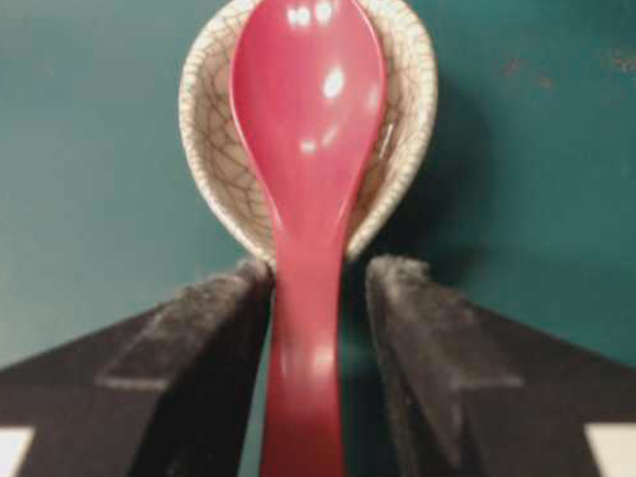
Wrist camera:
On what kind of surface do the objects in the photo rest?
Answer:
A dark green surface
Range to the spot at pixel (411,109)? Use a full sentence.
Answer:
In this image, the depth of the spot at pixel (411,109) is roughly 19.2 centimetres.
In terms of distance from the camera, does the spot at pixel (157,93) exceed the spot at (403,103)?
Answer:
yes
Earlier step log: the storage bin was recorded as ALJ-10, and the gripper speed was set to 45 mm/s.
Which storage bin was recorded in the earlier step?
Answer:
The storage bin recorded in the earlier step was ALJ-10.
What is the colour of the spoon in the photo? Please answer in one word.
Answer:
Red
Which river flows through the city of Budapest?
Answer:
The Danube flows through the city of Budapest.
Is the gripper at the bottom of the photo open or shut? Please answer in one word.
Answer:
Open
